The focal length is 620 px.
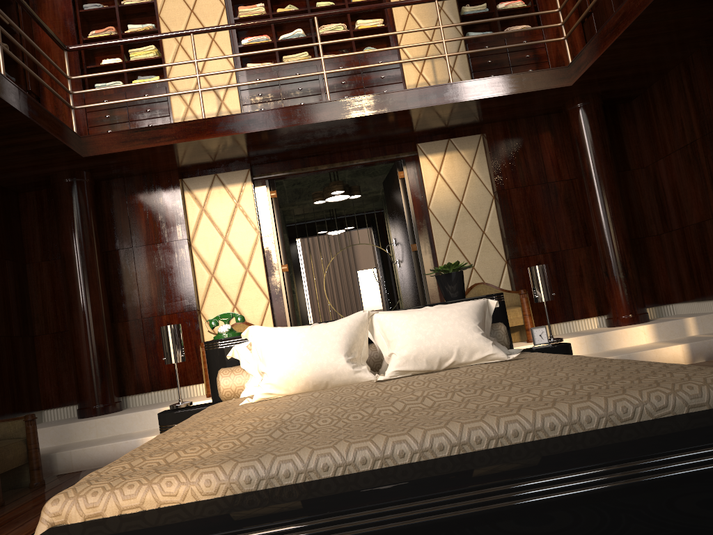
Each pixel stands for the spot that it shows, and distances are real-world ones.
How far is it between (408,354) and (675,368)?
1050mm

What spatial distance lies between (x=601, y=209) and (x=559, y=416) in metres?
4.24

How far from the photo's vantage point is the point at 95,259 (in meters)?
4.89

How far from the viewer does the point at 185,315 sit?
517 cm

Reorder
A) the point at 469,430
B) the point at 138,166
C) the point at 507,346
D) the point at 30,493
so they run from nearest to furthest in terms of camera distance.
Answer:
1. the point at 469,430
2. the point at 507,346
3. the point at 30,493
4. the point at 138,166

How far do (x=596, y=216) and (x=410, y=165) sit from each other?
1659 mm

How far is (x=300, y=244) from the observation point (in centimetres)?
730

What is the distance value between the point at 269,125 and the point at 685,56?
316 centimetres

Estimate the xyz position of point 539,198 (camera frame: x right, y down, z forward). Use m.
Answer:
(1.61, -0.61, 5.40)

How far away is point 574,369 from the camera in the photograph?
1751 millimetres

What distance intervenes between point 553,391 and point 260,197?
4.47 m

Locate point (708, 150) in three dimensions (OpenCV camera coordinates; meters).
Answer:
(2.61, -0.86, 4.57)

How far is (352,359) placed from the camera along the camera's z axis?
2.37m

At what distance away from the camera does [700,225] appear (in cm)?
480

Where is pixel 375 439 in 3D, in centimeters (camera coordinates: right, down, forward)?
(4, 33, 120)

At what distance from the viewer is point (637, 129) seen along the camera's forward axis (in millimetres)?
5492

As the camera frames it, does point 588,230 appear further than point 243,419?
Yes

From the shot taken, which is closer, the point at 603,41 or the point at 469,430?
the point at 469,430

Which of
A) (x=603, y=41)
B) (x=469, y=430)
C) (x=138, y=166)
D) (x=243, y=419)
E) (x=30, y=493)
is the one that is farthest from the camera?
(x=138, y=166)

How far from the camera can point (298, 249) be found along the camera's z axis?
729cm

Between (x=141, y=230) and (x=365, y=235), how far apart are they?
9.37ft

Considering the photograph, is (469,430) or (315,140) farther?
(315,140)

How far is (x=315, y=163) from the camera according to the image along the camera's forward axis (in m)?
5.59
